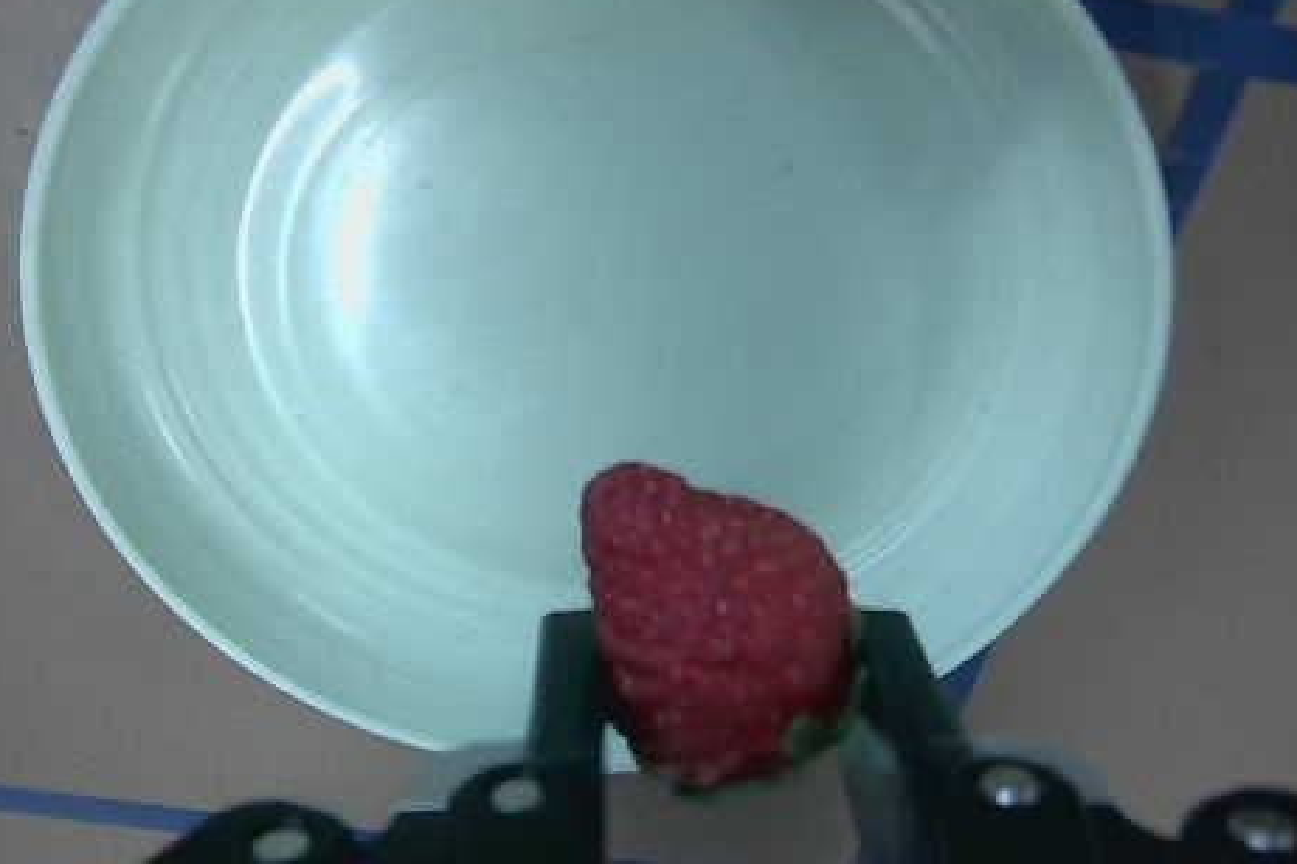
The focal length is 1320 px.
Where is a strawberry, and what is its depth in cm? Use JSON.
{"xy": [713, 606], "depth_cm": 14.9}
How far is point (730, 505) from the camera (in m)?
0.164
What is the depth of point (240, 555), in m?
0.258
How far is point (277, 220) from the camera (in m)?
0.233
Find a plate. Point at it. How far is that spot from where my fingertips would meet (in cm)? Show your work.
Where the fingertips would meet: pixel (729, 684), depth ≈ 15.9 cm
Plate: pixel (220, 60), depth ≈ 21.1 cm
Ahead = object depth − fingertip depth = 21.1 − 15.9 = 5.2 cm
Right of the fingertips ≈ -7.8 cm
Down from the fingertips ≈ -8.7 cm
Total distance = √(ahead² + right² + down²) = √(5.2² + (-7.8)² + (-8.7)²) = 12.8 cm
